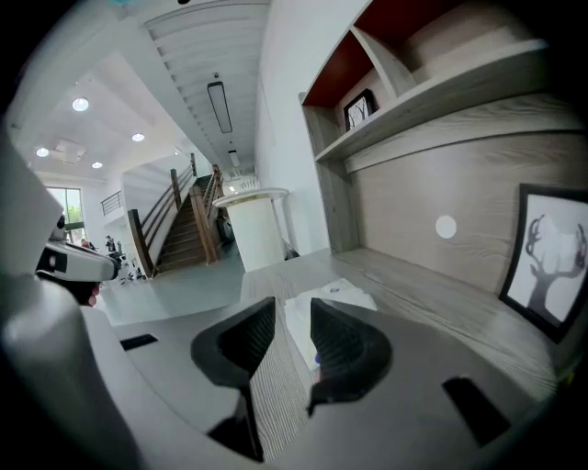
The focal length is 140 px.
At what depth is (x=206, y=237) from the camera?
205.6 cm

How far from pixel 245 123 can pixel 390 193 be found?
129.44 inches

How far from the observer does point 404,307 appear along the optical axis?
19.3cm

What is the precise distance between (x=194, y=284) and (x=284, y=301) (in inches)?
79.57

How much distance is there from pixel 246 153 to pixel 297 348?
491.4 cm

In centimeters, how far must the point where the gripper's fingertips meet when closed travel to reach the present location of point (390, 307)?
22.4

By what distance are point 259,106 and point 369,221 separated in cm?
234.7

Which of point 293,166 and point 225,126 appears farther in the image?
point 225,126

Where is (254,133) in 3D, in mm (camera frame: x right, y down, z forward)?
(-938, -2321, 2776)

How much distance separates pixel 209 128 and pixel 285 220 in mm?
2610

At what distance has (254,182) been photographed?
4811 millimetres

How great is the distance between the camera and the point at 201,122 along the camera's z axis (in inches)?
75.75

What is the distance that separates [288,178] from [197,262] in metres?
2.281

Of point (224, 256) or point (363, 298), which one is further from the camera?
point (224, 256)

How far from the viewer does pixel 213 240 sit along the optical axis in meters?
2.275

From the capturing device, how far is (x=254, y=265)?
2.791 ft

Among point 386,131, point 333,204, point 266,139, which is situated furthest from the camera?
point 266,139

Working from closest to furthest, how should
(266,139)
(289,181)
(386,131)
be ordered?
1. (386,131)
2. (289,181)
3. (266,139)

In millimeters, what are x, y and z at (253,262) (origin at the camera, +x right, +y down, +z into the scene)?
(-266, 193, 847)

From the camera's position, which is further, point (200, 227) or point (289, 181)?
point (200, 227)

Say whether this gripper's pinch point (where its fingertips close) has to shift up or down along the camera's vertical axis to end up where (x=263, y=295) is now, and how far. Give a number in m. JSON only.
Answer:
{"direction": "down", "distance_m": 0.106}

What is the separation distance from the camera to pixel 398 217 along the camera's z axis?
0.327 meters

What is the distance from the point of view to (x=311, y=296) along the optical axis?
0.293 metres

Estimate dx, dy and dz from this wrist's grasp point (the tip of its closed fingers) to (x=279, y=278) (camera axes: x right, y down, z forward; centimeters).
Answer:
(-3.9, 8.5, 29.4)

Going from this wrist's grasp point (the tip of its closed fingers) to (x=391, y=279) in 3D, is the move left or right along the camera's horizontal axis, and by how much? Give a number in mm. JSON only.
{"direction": "right", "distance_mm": 233}

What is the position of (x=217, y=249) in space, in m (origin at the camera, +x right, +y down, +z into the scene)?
(-1.454, 0.312, 2.385)

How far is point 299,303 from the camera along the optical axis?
27.9 cm
